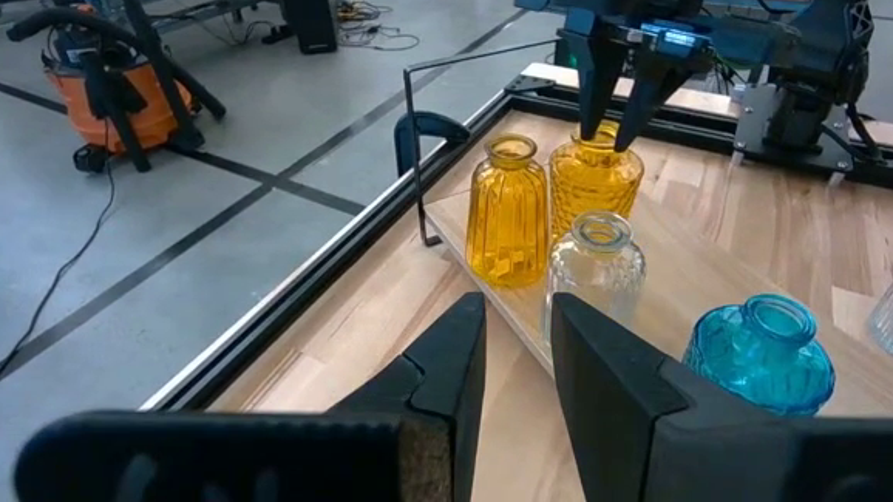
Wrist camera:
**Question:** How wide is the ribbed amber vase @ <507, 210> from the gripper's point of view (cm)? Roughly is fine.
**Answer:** It measures about 6 centimeters.

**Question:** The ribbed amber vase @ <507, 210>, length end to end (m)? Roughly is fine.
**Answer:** 0.12 meters, roughly.

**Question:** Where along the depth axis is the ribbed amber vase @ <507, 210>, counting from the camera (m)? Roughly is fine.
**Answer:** I'd estimate 0.36 meters.

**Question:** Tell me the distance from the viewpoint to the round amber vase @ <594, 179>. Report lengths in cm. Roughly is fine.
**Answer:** Its depth is about 36 centimeters.

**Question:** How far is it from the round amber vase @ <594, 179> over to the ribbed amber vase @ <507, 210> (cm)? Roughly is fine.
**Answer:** About 7 centimeters.

